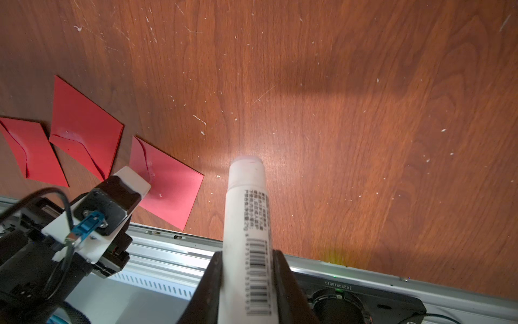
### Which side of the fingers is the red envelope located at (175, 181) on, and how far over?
105 millimetres to the left.

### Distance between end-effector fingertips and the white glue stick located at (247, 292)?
28 millimetres.

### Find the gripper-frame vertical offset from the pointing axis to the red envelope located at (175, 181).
51 millimetres down.

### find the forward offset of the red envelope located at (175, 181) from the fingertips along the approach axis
149 millimetres.

